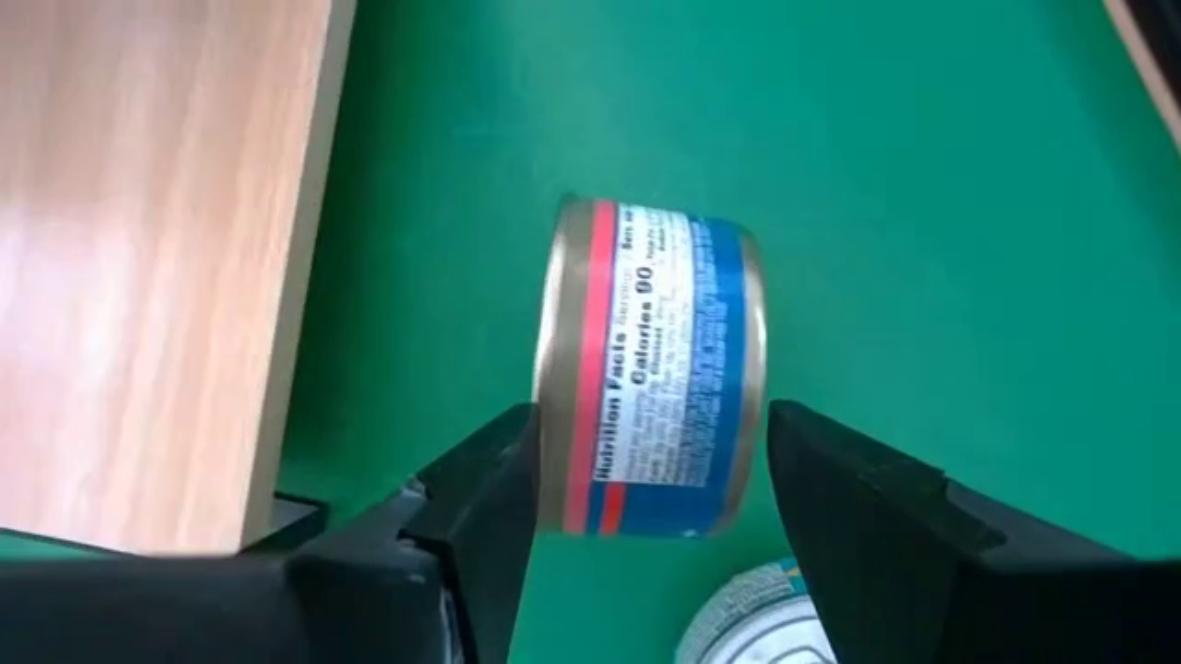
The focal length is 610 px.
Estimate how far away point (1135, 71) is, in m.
0.196
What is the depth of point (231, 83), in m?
0.166
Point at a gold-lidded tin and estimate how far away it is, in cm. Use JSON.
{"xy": [650, 371], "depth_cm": 11.8}
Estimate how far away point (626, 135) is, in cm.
20.6
